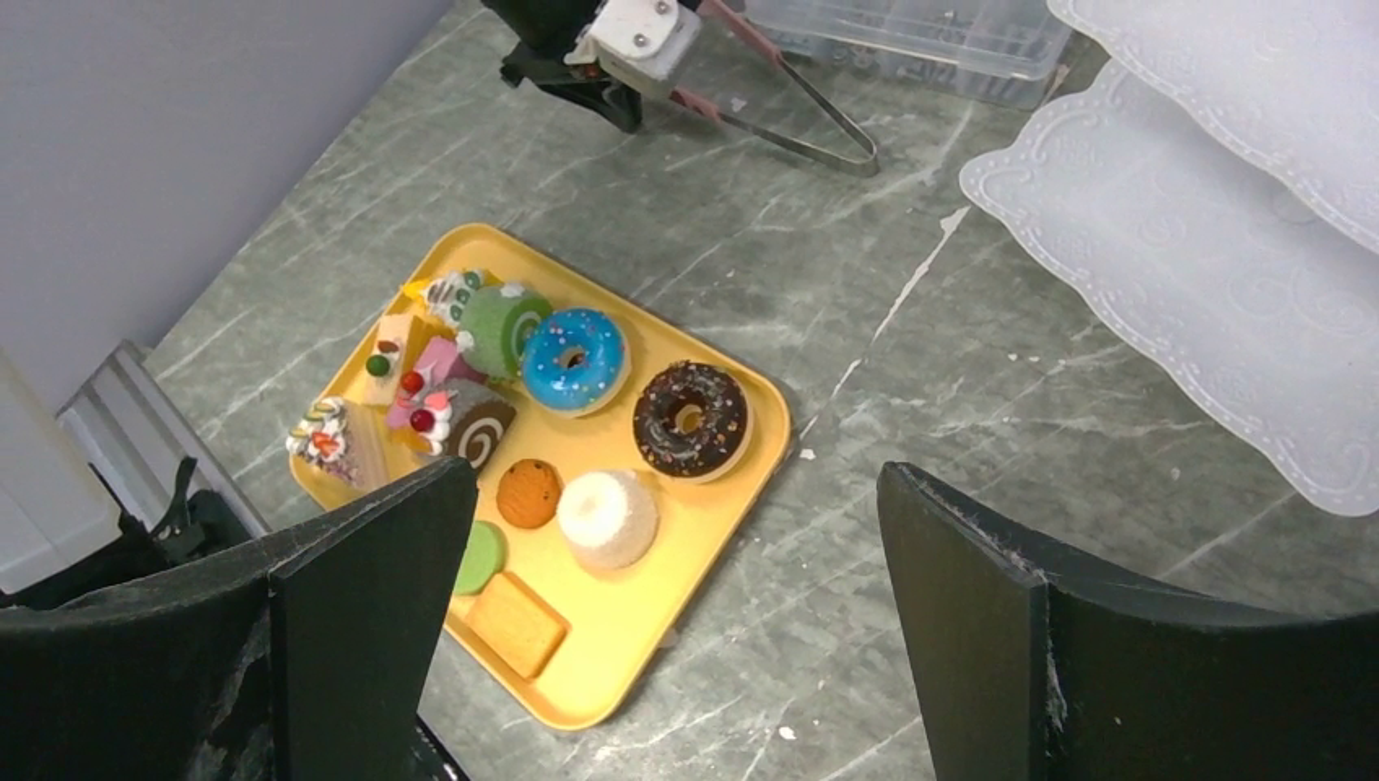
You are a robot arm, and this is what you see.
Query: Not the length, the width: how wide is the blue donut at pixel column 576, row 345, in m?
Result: Approximately 0.065 metres
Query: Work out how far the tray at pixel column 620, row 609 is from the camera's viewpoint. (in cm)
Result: Approximately 39.1 centimetres
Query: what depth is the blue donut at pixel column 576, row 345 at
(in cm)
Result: Approximately 43.3 centimetres
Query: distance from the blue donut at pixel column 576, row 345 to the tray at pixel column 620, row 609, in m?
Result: Approximately 0.157 metres
